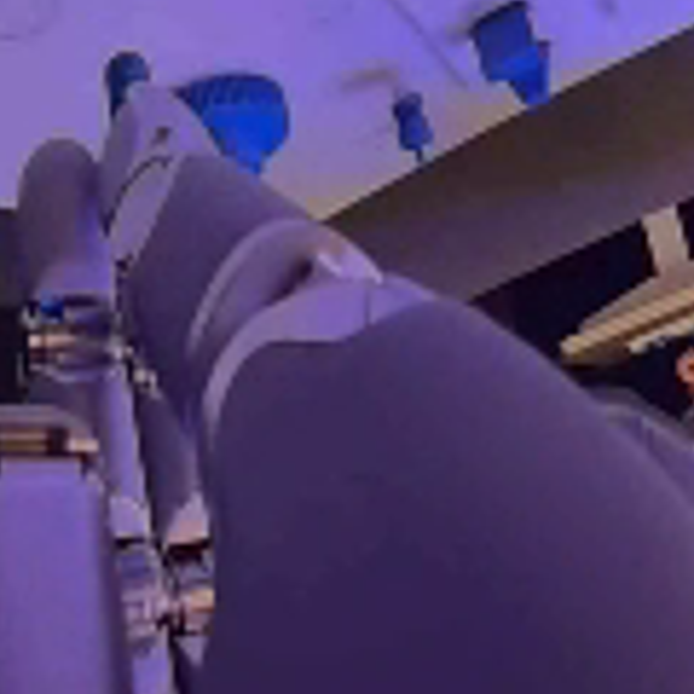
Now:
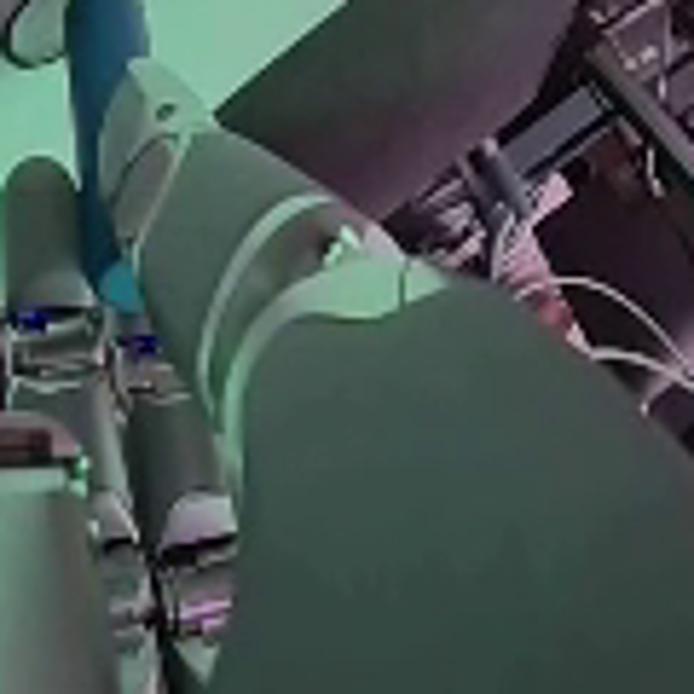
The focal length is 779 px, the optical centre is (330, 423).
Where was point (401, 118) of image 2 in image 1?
out of view
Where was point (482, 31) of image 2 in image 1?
out of view
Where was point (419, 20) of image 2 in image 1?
out of view
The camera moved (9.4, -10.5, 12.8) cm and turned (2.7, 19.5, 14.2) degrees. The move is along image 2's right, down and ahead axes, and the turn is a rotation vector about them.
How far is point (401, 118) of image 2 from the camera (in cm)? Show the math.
Match in image 1: out of view, so can't triangulate
Depth by eye ≈ 39.9 cm
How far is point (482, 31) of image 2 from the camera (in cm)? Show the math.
Match in image 1: out of view, so can't triangulate
Depth by eye ≈ 36.1 cm
